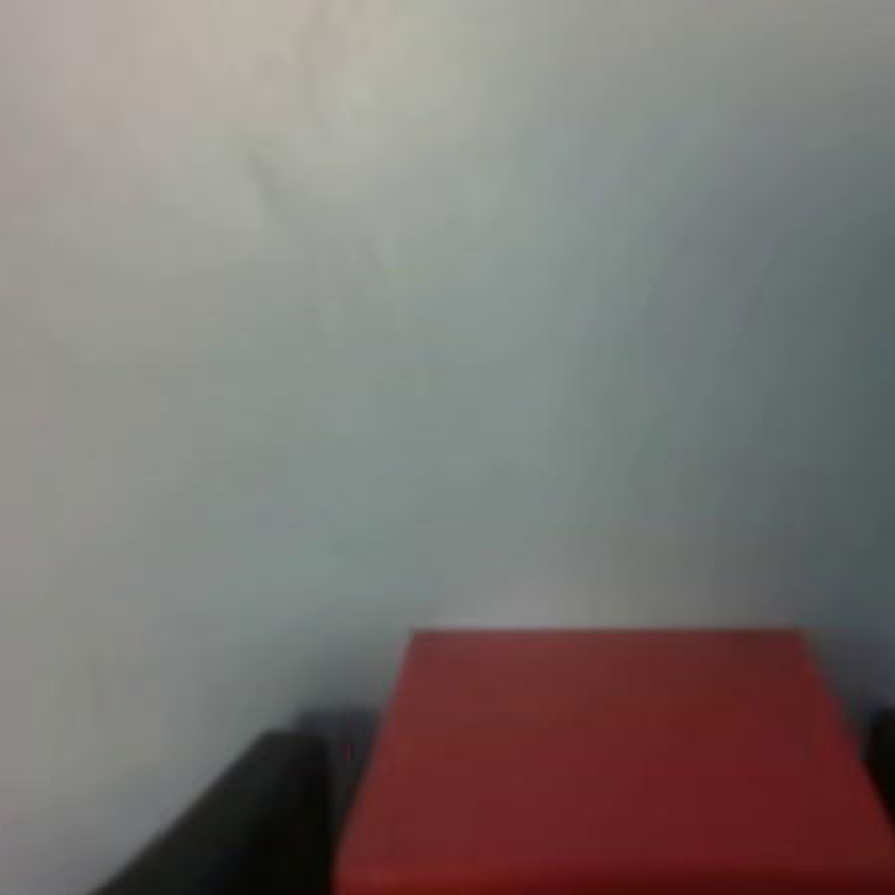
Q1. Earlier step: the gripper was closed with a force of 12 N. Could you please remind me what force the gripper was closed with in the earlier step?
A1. 12 N

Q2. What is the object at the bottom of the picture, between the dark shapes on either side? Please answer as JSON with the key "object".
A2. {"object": "red block"}

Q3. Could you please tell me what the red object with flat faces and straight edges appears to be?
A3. A red block

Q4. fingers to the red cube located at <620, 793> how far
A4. 2.4 centimeters.

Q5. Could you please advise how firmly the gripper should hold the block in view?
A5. Gently but securely, by opposite sides

